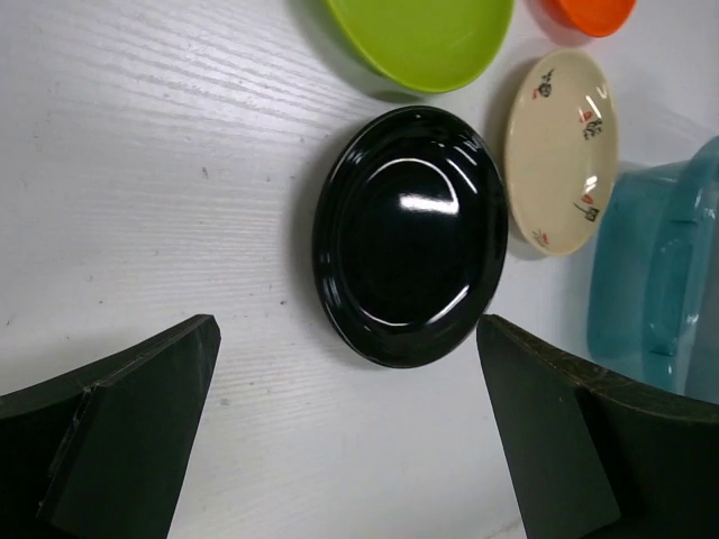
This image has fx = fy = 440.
[INFO] the point at (606, 107) depth value: 36.0cm
[INFO] the point at (387, 500) depth value: 29.3cm
[INFO] the point at (21, 451) depth value: 6.5cm
[INFO] the point at (512, 192) depth value: 30.7cm
